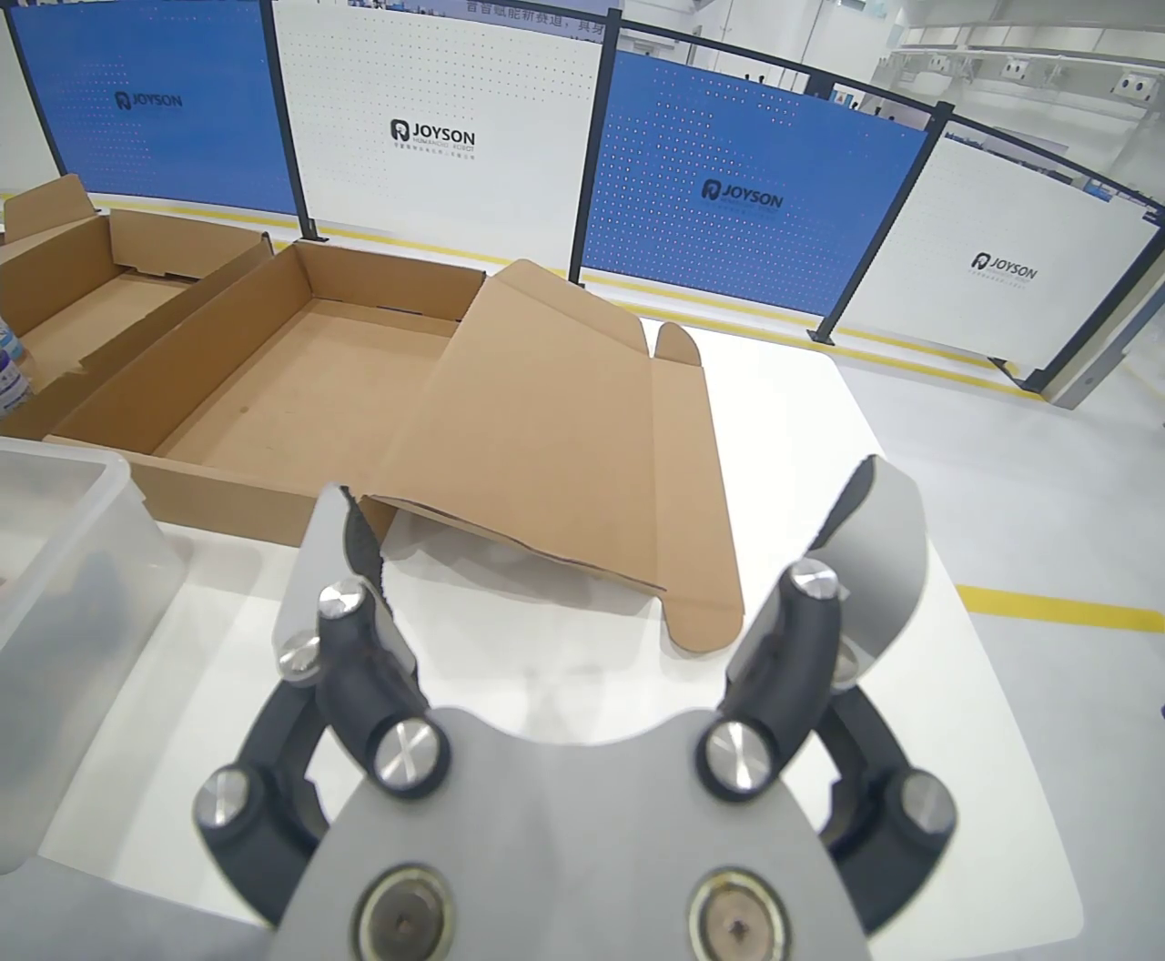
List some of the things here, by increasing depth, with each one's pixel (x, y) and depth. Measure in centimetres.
open brown cardboard box: [523, 407]; 35.2 cm
white barrier panel: [459, 135]; 198.1 cm
blue barrier panel: [719, 183]; 201.7 cm
white barrier panel: [987, 254]; 203.4 cm

